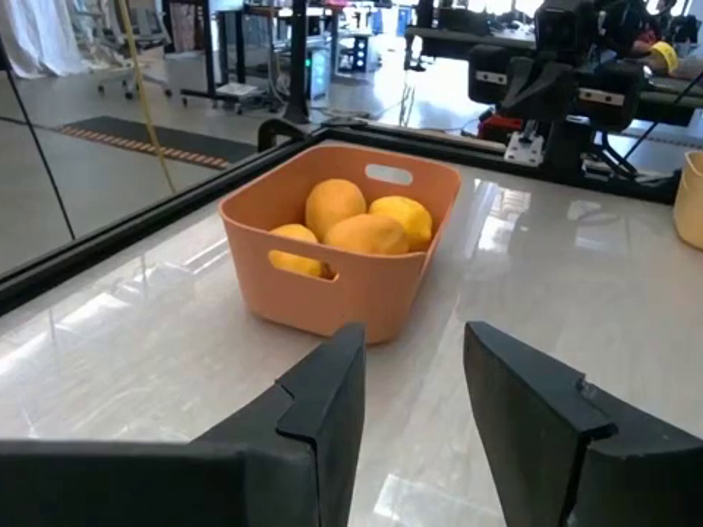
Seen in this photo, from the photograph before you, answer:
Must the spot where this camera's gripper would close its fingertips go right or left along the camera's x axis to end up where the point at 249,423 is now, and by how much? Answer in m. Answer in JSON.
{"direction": "left", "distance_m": 0.028}

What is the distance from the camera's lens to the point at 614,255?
0.490 meters

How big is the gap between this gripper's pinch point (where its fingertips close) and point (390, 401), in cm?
19.5

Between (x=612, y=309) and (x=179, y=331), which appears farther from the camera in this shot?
(x=612, y=309)

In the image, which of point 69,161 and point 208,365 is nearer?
point 208,365

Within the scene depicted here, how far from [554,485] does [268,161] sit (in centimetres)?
61.3

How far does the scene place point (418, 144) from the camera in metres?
0.748

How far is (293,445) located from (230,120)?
4.534 m

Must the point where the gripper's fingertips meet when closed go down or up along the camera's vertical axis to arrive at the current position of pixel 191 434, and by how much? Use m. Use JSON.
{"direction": "down", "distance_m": 0.073}

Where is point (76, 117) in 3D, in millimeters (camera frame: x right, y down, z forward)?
(-2296, -1222, 4053)

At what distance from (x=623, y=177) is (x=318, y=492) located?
74.3 centimetres

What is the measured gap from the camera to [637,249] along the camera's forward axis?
0.504 metres

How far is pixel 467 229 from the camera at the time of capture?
1.709ft

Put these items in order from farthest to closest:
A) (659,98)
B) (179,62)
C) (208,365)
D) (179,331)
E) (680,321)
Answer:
(179,62)
(659,98)
(680,321)
(179,331)
(208,365)

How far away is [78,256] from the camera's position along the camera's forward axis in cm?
39.5

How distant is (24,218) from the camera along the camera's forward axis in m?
2.422

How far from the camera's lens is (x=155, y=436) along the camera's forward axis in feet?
0.850

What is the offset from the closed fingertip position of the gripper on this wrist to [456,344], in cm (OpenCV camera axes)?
(6.2, 4.0, 23.7)

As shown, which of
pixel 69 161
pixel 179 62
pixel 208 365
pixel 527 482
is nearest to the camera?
pixel 527 482

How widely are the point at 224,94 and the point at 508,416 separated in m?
4.864

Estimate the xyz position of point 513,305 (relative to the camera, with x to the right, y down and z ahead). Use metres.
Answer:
(0.137, 0.035, 0.396)

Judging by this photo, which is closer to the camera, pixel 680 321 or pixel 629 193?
pixel 680 321

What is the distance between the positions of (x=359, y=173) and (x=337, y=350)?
0.400 m

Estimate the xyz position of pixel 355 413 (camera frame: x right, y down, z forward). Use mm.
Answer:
(1, 28, 88)

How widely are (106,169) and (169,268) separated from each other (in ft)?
10.080

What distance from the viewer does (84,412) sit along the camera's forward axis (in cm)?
27.0

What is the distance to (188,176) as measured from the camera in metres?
2.997
